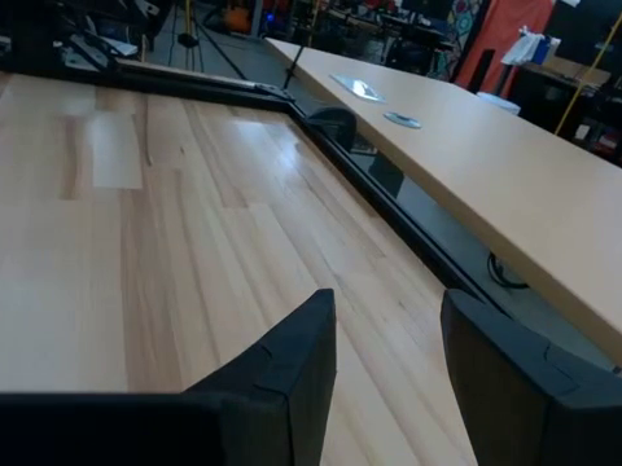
Input: What's the range from the camera to pixel [327, 264]?
A) 8.5 cm
B) 18.0 cm
C) 38.3 cm
D) 81.6 cm
Output: C
Input: What's the range from the camera to pixel [362, 148]?
A) 67.5 cm
B) 30.9 cm
Output: A
Input: What's the range from the camera to pixel [384, 232]?
A) 46.3 cm
B) 84.5 cm
C) 25.4 cm
D) 13.9 cm
Output: A
Input: What's the range from the camera to pixel [476, 36]?
A) 728.4 cm
B) 365.6 cm
Output: B
Input: What's the range from the camera to pixel [337, 38]?
A) 220.0 cm
B) 115.6 cm
C) 796.3 cm
D) 418.6 cm
Output: D
Input: What's the range from the camera to pixel [548, 240]?
A) 121.4 cm
B) 45.9 cm
C) 74.7 cm
D) 28.2 cm
Output: B
